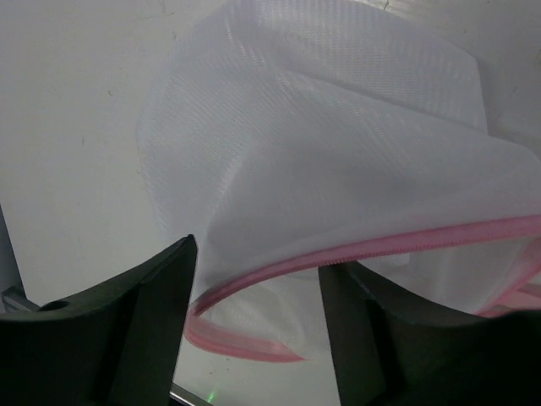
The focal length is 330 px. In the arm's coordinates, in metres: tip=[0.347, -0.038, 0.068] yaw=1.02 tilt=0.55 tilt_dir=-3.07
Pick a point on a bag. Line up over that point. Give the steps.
Bag: at (313, 135)
Where the gripper would land: (294, 195)
Offset right in the picture: about 0.009 m
Offset up in the picture: about 0.037 m
Picture right, in the arm's axes = (cos(yaw), sin(yaw)) = (cos(1.02), sin(1.02)) = (0.523, 0.852)
Picture up, in the arm's axes = (-sin(yaw), cos(yaw)) = (-0.852, 0.523)
Move = offset right * picture right + offset up * picture up = 0.009 * (0.523, 0.852) + 0.037 * (-0.852, 0.523) = (-0.027, 0.027) m
New position = tip + move = (0.347, -0.038) + (-0.027, 0.027) = (0.320, -0.011) m
Distance to move = sqrt((-0.027)^2 + 0.027^2) = 0.038 m
Lined up before the move (within 0.02 m)? 0.038 >= 0.02, so no
